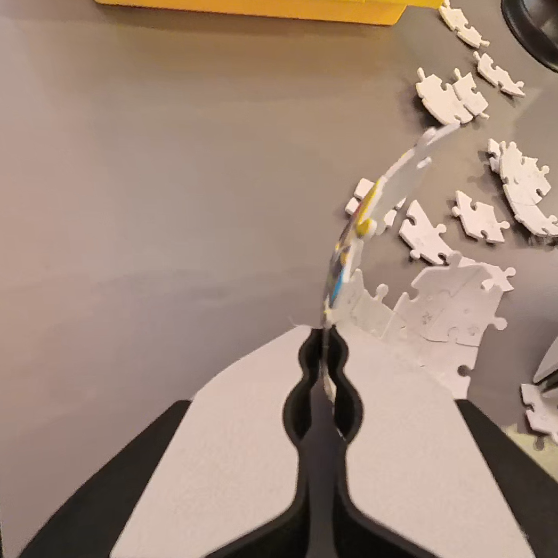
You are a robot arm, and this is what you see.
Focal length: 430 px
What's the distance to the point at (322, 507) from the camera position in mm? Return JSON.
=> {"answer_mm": 148}
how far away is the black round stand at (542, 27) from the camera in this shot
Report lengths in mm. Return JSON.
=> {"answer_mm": 375}
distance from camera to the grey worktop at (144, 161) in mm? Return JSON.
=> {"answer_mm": 203}
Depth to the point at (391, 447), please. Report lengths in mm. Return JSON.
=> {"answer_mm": 76}
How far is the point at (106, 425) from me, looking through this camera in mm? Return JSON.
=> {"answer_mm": 144}
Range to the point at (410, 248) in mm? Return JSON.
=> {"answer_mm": 227}
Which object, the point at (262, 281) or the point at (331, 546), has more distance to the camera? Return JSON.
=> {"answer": "point at (262, 281)"}
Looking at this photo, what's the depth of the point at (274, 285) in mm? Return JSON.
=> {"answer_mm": 191}
